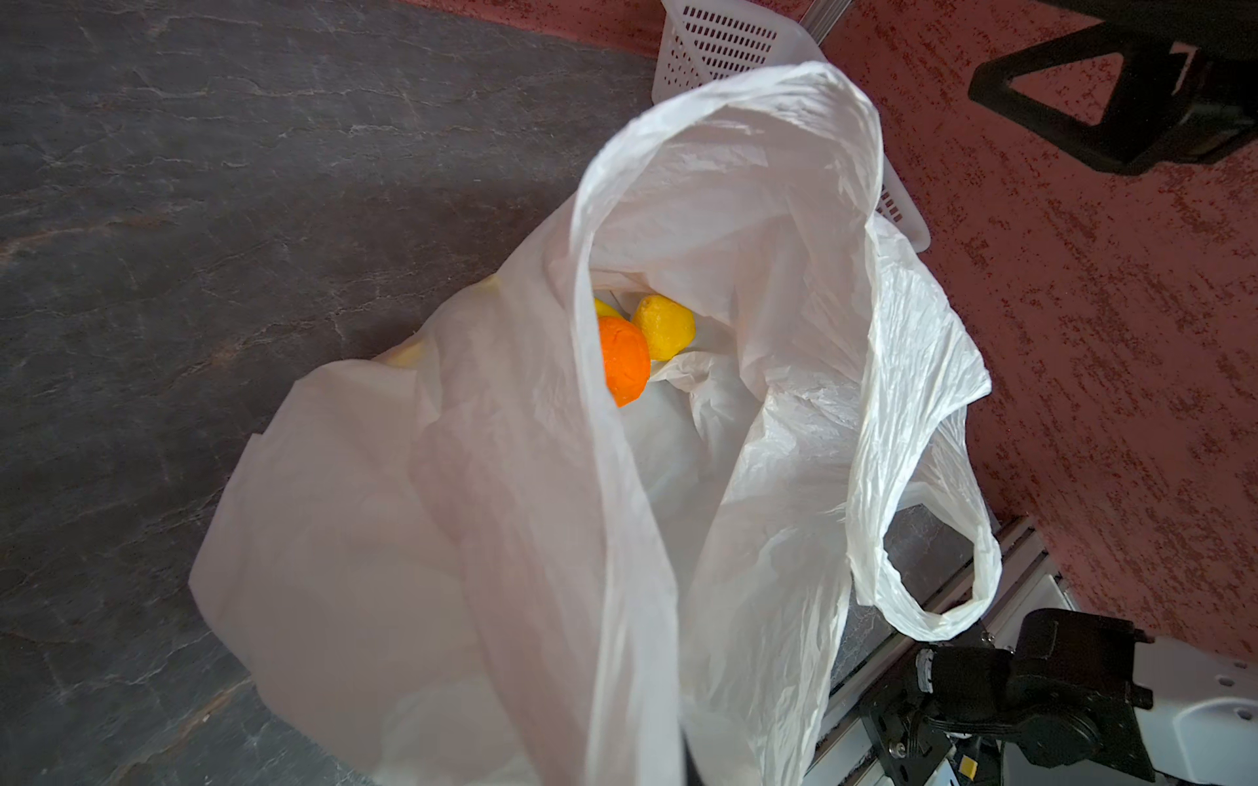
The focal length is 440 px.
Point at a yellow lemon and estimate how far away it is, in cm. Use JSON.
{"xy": [661, 318], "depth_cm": 34.1}
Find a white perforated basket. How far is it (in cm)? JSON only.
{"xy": [723, 37], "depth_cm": 56.0}
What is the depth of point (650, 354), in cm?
34.7
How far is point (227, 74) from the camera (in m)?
0.342
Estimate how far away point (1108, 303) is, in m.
0.495
